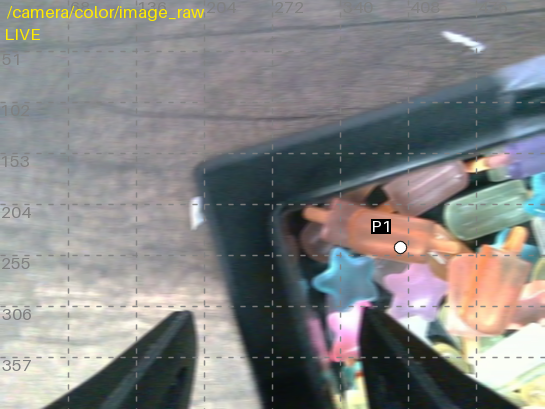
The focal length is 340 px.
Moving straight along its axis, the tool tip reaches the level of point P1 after 0.021 meters.
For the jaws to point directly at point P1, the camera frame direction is up.
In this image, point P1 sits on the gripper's right.
